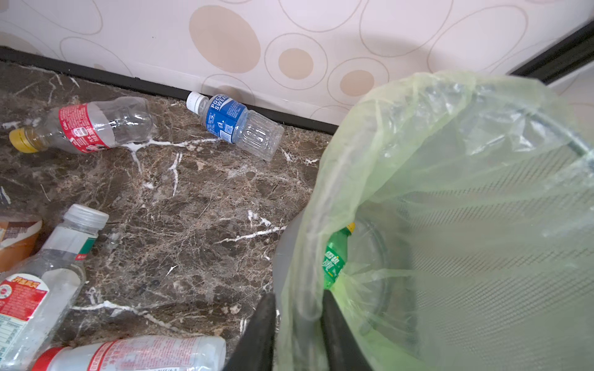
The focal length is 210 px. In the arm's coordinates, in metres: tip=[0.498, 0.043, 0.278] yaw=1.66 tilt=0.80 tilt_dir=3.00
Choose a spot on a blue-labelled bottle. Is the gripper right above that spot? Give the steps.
Blue-labelled bottle: pixel (234, 125)
Going straight down, the gripper lands at: (294, 302)
Offset right in the picture ≈ -0.050 m
Offset up in the picture ≈ 0.201 m
Picture right, in the arm's axes = (cos(yaw), sin(yaw)) = (cos(1.66), sin(1.66)) = (-0.089, 0.996)
Picture up, in the arm's axes = (-sin(yaw), cos(yaw)) = (-0.996, -0.089)
Move = offset right × picture right + offset up × picture up = -0.050 × (-0.089, 0.996) + 0.201 × (-0.996, -0.089) = (-0.196, -0.068) m
Goal = tip + move = (0.498, 0.043) + (-0.196, -0.068) = (0.302, -0.025) m
Distance to move = √((-0.196)² + (-0.068)²) = 0.207 m
Lined up (within 0.02 m)? 0.207 ≥ 0.02, so no
